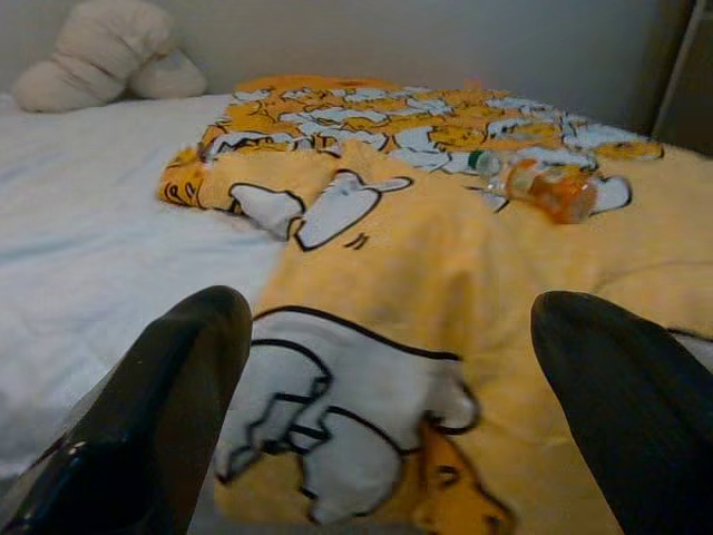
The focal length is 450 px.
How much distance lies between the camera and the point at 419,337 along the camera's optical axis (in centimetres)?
39.0

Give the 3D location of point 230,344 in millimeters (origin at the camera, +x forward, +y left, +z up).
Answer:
(92, 25, -16)

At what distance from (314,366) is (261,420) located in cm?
6.1

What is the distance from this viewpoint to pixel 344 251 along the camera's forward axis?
421 mm

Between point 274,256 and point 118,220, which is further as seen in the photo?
point 118,220

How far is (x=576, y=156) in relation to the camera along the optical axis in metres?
0.743

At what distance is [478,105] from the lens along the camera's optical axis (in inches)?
43.98

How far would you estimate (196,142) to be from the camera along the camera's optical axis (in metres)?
0.890

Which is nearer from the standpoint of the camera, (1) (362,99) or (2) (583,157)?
(2) (583,157)

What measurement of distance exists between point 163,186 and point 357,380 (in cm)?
42.8

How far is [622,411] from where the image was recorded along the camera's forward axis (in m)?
0.073

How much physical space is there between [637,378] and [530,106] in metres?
1.190

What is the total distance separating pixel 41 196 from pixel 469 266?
622 mm

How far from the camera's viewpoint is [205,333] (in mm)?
79

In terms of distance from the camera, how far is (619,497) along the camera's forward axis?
2.93 inches

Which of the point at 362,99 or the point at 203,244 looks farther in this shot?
the point at 362,99

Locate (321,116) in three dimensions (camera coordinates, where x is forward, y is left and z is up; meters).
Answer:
(1.012, 0.075, 0.329)
